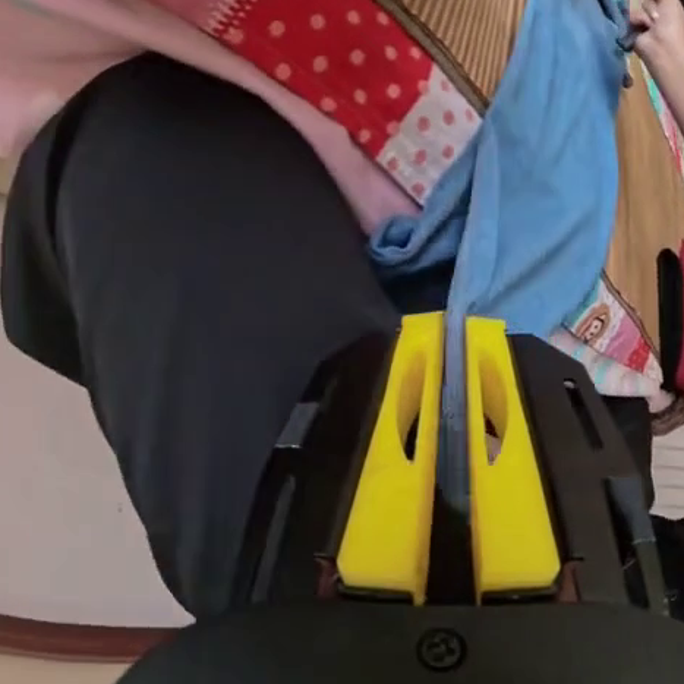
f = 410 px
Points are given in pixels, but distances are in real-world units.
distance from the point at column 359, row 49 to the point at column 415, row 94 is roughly 50 mm
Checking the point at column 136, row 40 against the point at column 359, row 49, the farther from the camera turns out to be the point at column 359, row 49.
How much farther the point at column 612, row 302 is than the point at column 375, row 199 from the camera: 248 mm.
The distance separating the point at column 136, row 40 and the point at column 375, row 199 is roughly 174 mm.
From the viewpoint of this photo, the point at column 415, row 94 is 240 mm away.
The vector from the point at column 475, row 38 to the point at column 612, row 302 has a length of 433 mm.
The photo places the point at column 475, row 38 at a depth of 274 mm.
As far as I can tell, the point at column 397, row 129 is 248 mm from the camera.
